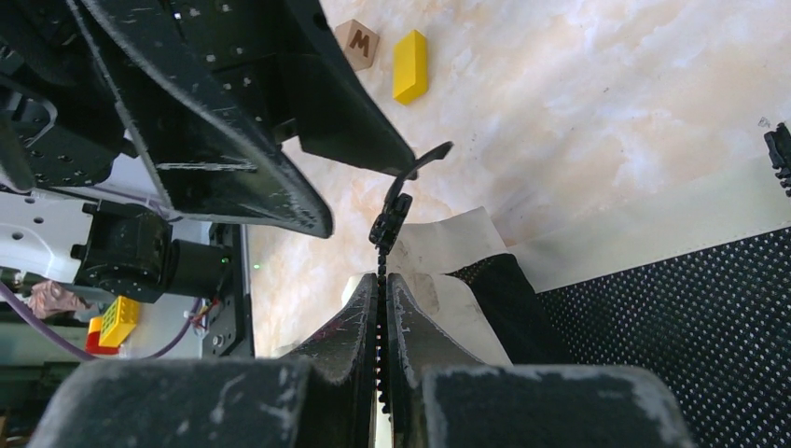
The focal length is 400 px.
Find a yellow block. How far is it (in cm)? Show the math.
Position in the image: (410, 53)
Edges: (410, 32), (410, 102)
Apparent size = 102 - 32 = 70 px
Physical size ≈ 5.5 cm
Depth = focal length · physical size / apparent size = 400 · 5.5 / 70 = 31.4 cm
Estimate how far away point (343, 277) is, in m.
0.321
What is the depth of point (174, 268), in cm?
43.0
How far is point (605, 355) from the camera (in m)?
0.165
